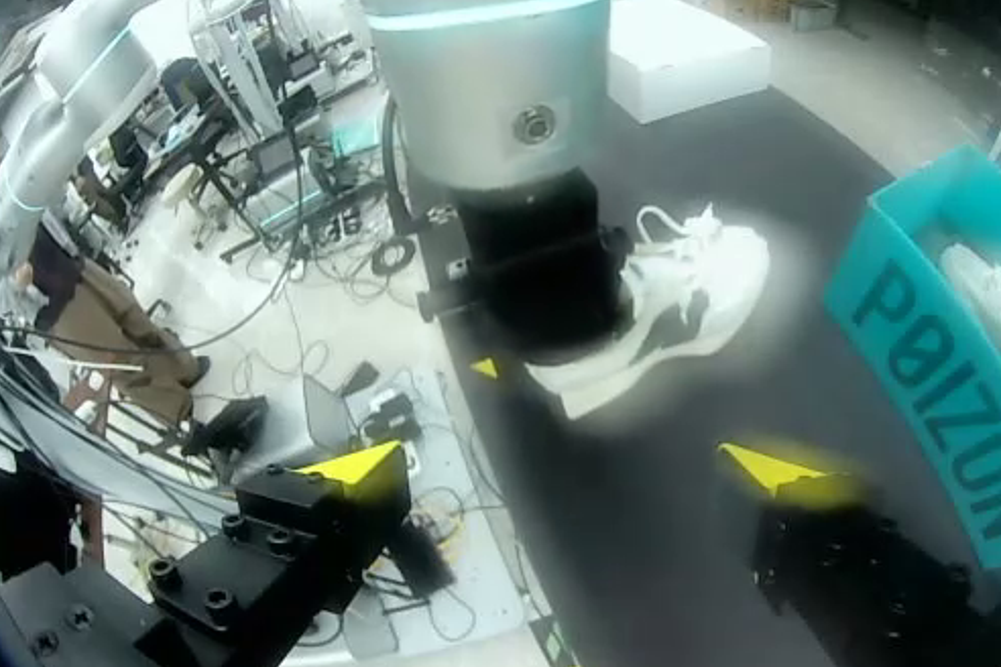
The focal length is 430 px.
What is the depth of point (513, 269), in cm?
21.2
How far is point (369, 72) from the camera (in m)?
2.829
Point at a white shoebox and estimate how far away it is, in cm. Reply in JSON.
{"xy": [676, 57], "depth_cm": 59.8}
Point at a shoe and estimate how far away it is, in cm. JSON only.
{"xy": [694, 285], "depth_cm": 38.7}
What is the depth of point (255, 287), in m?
1.723
